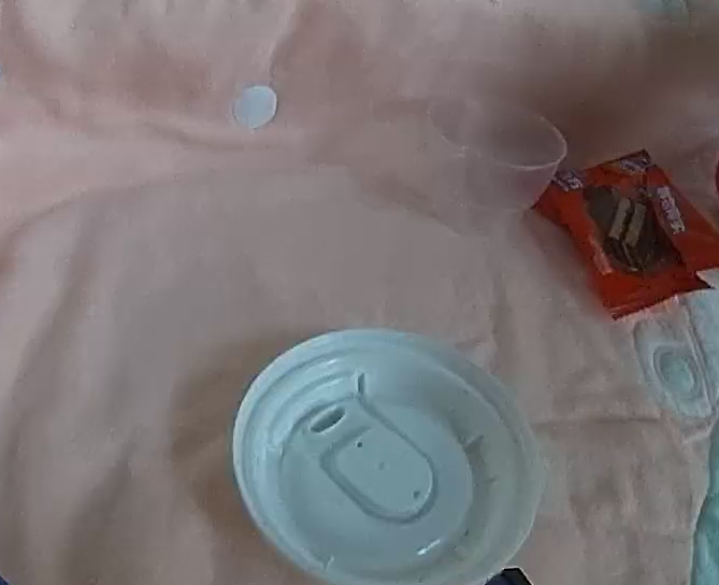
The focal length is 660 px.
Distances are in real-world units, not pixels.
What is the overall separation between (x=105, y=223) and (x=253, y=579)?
0.559 feet

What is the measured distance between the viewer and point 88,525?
17.5 cm

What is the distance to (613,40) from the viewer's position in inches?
11.86

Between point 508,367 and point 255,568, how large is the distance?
12.4 centimetres

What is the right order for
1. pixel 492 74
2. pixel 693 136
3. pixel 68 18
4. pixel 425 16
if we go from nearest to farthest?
pixel 68 18
pixel 425 16
pixel 492 74
pixel 693 136

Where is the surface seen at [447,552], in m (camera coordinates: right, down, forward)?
(0.028, 0.076, 0.188)

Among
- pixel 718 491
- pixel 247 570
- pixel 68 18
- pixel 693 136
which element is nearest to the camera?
pixel 247 570

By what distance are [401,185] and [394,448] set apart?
15.0cm

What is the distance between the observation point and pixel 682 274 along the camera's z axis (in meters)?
0.287

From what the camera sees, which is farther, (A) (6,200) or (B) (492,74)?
(B) (492,74)

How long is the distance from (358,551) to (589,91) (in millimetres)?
255

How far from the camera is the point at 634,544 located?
0.201 meters

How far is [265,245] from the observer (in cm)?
27.6

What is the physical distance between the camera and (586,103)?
1.060 ft

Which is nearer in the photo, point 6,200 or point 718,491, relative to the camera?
point 718,491

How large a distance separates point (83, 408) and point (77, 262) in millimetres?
74

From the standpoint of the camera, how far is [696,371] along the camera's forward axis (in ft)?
0.884

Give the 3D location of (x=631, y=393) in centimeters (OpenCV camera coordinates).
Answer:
(11.1, 3.7, 25.2)

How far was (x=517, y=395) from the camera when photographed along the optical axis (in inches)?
9.46

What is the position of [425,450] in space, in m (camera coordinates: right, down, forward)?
(0.022, 0.051, 0.213)

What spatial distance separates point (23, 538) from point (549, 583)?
0.163 meters

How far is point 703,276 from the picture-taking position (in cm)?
32.0

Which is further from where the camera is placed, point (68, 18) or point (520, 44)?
point (520, 44)
